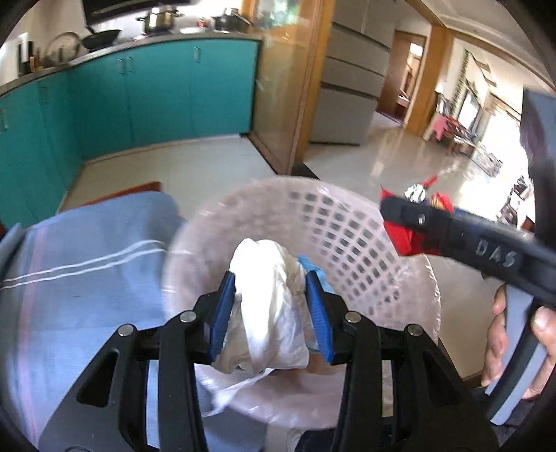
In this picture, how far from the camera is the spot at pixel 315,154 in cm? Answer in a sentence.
From the viewpoint of this photo, the spot at pixel 315,154 is 148.4 centimeters away.
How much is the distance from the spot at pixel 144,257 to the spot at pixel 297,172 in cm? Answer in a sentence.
Measured point to point, the spot at pixel 144,257 and the spot at pixel 297,172 are 112.4 centimeters apart.
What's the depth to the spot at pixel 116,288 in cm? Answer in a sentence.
The range from the camera to the spot at pixel 116,288 is 17.9 centimeters.
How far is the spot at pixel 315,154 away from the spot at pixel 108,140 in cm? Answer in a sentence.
A straight line from the spot at pixel 315,154 to the spot at pixel 108,140 would be 149.3 centimeters long.
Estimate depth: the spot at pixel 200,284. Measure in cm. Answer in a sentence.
Relative to the camera, the spot at pixel 200,284 sits at a depth of 19.3 centimeters.
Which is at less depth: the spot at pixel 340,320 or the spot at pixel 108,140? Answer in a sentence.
Of the spot at pixel 340,320 and the spot at pixel 108,140, the lower depth value goes to the spot at pixel 340,320.
